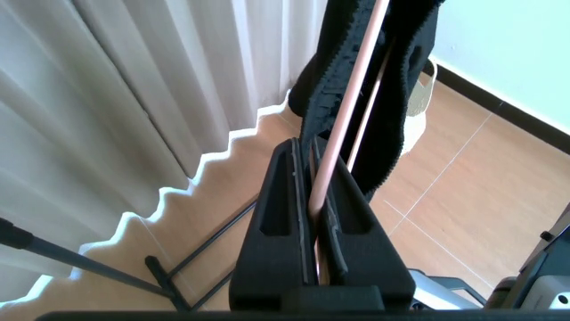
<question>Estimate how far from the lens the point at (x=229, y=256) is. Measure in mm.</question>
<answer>About 1152 mm</answer>
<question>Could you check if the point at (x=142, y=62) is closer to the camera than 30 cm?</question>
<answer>No</answer>
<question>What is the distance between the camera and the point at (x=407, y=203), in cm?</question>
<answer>About 125.2 cm</answer>
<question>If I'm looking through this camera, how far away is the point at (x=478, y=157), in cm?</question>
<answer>About 135.0 cm</answer>
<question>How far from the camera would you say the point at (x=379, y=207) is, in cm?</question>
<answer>About 125.0 cm</answer>
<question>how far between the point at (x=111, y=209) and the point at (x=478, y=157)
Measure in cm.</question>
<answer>About 159.6 cm</answer>
